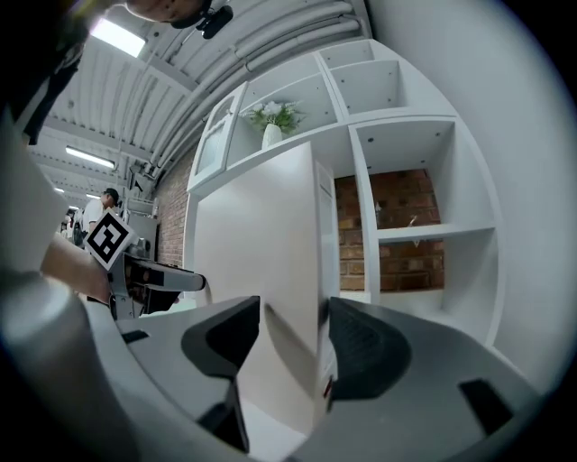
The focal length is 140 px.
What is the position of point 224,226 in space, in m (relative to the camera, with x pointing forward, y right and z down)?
(0.136, -0.071, -0.006)

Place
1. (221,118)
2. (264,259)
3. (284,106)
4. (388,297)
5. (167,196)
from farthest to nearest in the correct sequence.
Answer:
(167,196) > (221,118) > (284,106) > (388,297) > (264,259)

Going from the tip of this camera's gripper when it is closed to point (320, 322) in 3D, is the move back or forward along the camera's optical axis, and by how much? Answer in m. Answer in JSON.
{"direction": "back", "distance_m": 0.021}

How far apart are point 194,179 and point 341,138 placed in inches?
24.00

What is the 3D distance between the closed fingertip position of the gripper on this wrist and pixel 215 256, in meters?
0.091

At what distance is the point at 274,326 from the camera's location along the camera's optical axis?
9.8 cm

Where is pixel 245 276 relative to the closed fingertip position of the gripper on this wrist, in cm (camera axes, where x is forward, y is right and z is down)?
(0.8, -3.4, -1.4)

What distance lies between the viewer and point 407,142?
24.9 centimetres

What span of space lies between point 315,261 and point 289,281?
26 millimetres

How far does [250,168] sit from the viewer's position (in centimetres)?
42.4

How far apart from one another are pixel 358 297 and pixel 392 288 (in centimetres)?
14.9

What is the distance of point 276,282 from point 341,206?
1.660ft

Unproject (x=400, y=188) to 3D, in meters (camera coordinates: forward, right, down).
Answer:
(0.434, 0.421, -0.173)

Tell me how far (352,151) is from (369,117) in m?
0.102

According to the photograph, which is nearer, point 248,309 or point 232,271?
point 248,309

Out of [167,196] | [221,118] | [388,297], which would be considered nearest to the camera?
[388,297]

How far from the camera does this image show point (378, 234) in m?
0.208

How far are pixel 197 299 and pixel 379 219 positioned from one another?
1.877 ft

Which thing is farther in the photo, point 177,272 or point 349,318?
point 177,272

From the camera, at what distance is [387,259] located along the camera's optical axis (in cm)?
43.3

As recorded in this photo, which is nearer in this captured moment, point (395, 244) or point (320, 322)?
point (320, 322)

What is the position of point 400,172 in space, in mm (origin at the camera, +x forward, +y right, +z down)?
(435, 434, -240)

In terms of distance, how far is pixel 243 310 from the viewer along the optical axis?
0.240 feet

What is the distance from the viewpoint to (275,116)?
17.17 inches

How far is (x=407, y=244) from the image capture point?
0.404 metres

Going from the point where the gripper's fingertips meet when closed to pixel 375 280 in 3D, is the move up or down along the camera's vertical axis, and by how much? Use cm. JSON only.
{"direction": "down", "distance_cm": 2.6}

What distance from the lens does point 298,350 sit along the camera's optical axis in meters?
0.087
